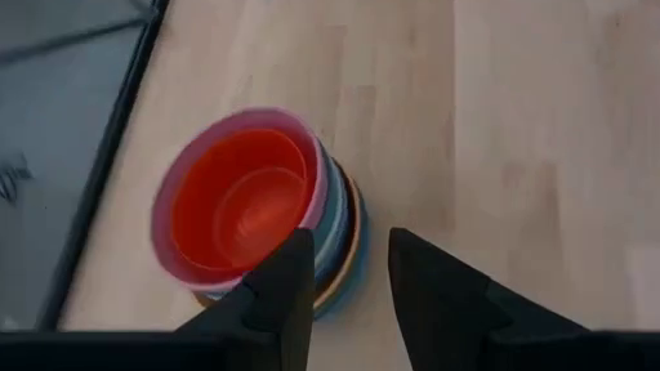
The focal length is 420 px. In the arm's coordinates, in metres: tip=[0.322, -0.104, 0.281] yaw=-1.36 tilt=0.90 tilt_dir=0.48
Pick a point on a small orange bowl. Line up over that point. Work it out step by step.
Small orange bowl: at (261, 210)
Spot straight below the gripper: (441, 357)
Offset right in the image ≈ -0.127 m
Offset up in the image ≈ 0.112 m
Image right, in the arm's axes = (cos(yaw), sin(yaw)) = (cos(-1.36), sin(-1.36)) = (0.209, -0.978)
Image up, in the arm's axes = (-sin(yaw), cos(yaw)) = (0.978, 0.209)
Move = offset right × image right + offset up × image up = -0.127 × (0.209, -0.978) + 0.112 × (0.978, 0.209) = (0.083, 0.148) m
Goal = tip + move = (0.322, -0.104) + (0.083, 0.148) = (0.405, 0.044) m
Distance to move = √(0.083² + 0.148²) = 0.170 m
Already lined up (within 0.02 m)? 0.170 ≥ 0.02, so no
